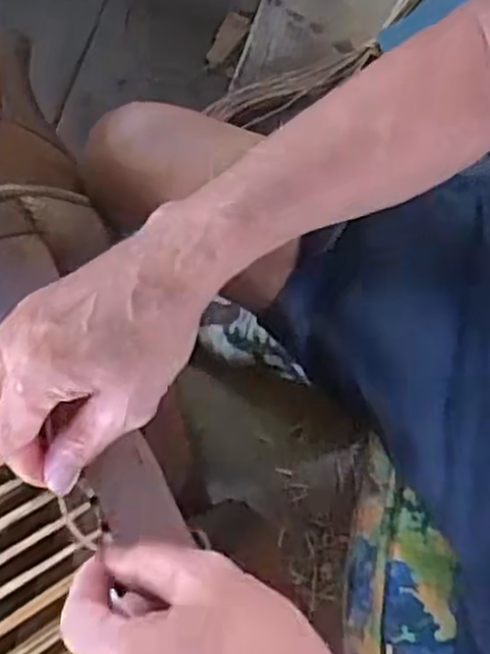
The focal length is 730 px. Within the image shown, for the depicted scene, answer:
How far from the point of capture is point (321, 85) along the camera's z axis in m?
0.948

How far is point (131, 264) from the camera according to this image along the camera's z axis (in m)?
0.360

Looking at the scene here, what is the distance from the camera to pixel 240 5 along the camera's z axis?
0.990m

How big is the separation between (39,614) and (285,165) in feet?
0.836

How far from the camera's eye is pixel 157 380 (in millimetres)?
367

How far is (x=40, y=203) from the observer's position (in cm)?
46.4

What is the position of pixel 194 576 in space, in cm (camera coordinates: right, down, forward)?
(-2.4, 10.5, 35.1)

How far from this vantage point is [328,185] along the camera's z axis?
0.379 meters

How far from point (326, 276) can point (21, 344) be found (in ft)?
0.733

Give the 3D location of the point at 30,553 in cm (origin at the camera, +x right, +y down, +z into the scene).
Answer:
(-11.0, 11.1, 39.6)

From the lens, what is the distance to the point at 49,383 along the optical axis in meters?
0.343

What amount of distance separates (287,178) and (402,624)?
332 mm

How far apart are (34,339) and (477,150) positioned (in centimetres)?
26.2

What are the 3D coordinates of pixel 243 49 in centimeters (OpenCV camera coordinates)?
(0.0, -39.0, 98.3)

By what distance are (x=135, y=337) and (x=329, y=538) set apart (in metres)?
0.634

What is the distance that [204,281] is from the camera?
0.359 metres

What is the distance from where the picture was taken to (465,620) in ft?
1.665

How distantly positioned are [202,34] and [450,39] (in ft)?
2.232
